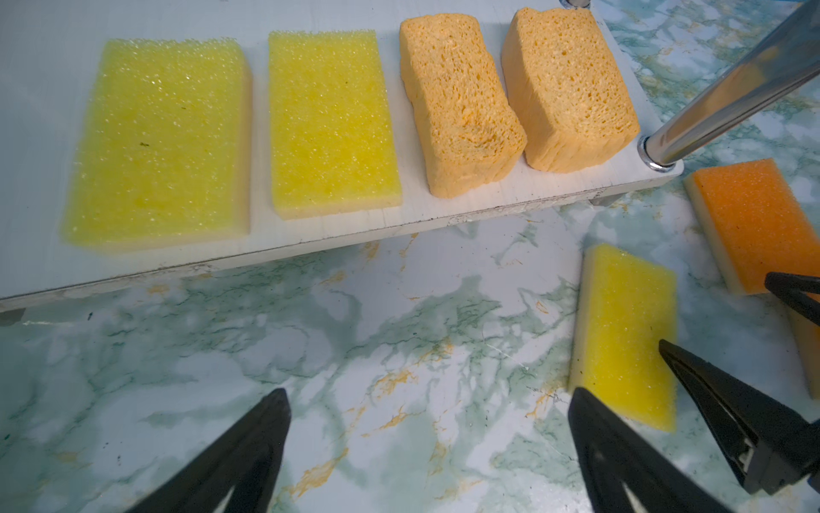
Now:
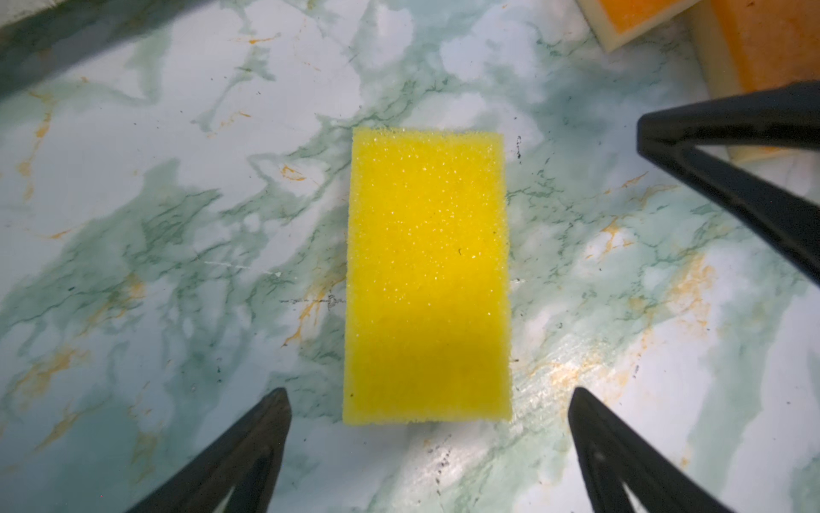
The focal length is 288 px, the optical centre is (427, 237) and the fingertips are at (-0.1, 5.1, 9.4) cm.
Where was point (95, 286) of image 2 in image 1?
[427, 337]
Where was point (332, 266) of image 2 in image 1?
[558, 375]
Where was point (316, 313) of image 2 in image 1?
[546, 403]
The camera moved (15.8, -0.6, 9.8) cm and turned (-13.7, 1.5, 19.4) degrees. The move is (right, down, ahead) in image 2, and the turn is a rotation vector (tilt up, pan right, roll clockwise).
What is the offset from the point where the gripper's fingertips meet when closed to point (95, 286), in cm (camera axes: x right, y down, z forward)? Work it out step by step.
In image 1: (427, 337)
Lens distortion: small
Without the rotation = (427, 337) rotated by (13.7, -1.5, -19.4) degrees = (440, 262)
Shift in x = 440 - 95 = 345 px
Pixels from centre = 440 - 427 = 13 px
Depth = (focal length * move right - pixels from centre * move ahead) / shift = (288 * 15.8 - 13 * 9.8) / 345 = (4550.4 - 127.4) / 345 = 4423 / 345 = 12.8 cm
Right of the camera ≈ -14.9 cm
Down from the camera ≈ 2.1 cm
Offset = (right, down, depth) - fingertips = (-14.9, 2.1, 12.8) - (-0.1, 5.1, 9.4) = (-14.8, -3.0, 3.4) cm
Between the fingers? no
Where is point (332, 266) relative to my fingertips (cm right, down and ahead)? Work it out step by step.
In image 1: (558, 375)
Lens distortion: small
Without the rotation = (558, 375) rotated by (13.7, -1.5, -19.4) degrees = (566, 253)
Shift in x = 566 - 332 = 234 px
Pixels from centre = 566 - 427 = 139 px
Depth = (focal length * move right - pixels from centre * move ahead) / shift = (288 * 15.8 - 139 * 9.8) / 234 = (4550.4 - 1362.2) / 234 = 3188.2 / 234 = 13.6 cm
Right of the camera = (x - centre x) * depth / focal length = (332 - 427) * 13.6 / 288 = -4.5 cm
Down from the camera = (y - centre y) * depth / focal length = (266 - 237) * 13.6 / 288 = 1.4 cm
Offset = (right, down, depth) - fingertips = (-4.5, 1.4, 13.6) - (-0.1, 5.1, 9.4) = (-4.4, -3.7, 4.2) cm
Between the fingers? no
